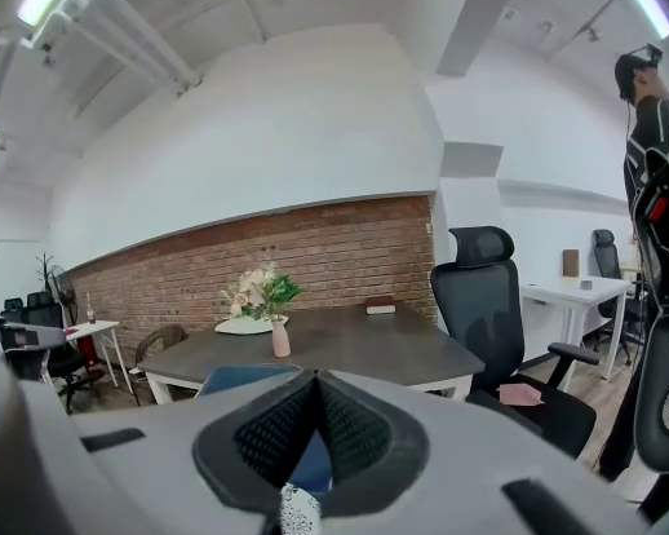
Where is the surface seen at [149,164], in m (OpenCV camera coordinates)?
(-1.400, -0.822, 1.031)

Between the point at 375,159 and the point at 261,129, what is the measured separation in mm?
724

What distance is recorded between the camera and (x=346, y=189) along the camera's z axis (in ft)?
3.542

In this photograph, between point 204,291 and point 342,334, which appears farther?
point 204,291

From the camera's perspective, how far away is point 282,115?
1031 mm

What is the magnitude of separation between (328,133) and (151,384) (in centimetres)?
155.4

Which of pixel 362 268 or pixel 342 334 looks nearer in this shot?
pixel 342 334

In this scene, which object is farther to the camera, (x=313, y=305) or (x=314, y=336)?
(x=313, y=305)

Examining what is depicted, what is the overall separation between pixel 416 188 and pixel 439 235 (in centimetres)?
32.7

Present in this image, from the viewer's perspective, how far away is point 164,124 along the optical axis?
1010 millimetres

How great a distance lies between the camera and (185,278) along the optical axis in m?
1.278

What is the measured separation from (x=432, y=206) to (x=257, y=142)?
46.26 inches

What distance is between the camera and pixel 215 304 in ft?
4.223

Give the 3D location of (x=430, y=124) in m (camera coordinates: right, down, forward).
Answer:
(0.577, -0.836, 0.961)

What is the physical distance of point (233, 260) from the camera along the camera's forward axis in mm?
1272

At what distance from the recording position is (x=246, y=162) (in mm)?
1051

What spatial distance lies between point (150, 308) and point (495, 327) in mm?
2416

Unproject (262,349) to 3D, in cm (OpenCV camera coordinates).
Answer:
(-28.9, 33.5, 72.2)

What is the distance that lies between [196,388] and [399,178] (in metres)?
1.376

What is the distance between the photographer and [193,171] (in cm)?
104.7

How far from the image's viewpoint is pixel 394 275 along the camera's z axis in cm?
127.6
